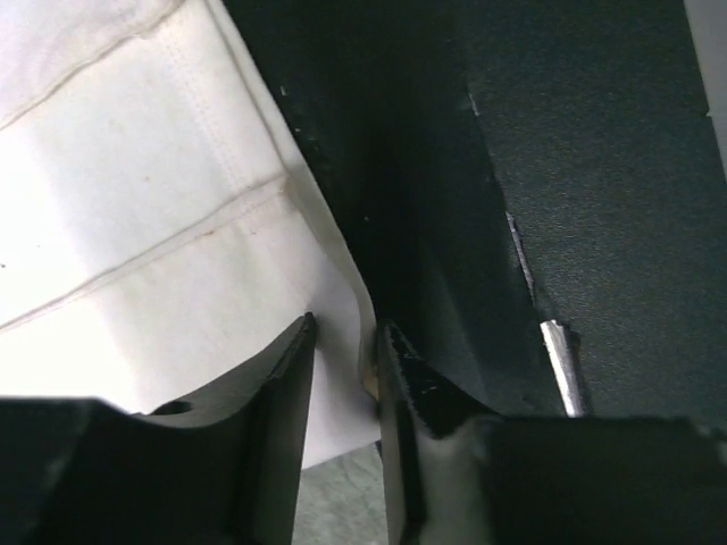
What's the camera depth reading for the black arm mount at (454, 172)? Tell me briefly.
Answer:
About 13 centimeters from the camera.
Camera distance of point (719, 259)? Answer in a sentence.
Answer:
The depth is 12 centimeters.
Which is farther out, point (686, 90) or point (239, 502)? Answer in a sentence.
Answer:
Point (686, 90) sits farther back.
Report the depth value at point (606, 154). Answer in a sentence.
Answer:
That's 12 centimeters.
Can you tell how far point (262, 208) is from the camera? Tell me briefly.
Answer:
Looks like 15 centimeters.
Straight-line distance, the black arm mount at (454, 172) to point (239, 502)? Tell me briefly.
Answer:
Looks like 10 centimeters.
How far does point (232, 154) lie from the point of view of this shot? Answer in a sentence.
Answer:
It's about 14 centimeters away.
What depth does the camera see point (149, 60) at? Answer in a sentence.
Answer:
Its depth is about 14 centimeters.
